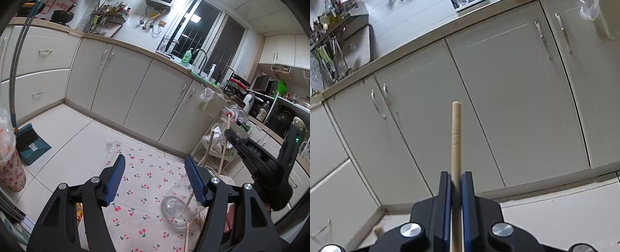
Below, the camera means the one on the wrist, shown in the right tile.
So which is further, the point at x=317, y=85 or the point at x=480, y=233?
the point at x=317, y=85

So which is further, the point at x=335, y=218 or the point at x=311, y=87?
the point at x=311, y=87

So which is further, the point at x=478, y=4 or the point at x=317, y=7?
the point at x=317, y=7

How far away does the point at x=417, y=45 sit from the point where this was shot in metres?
0.95 meters

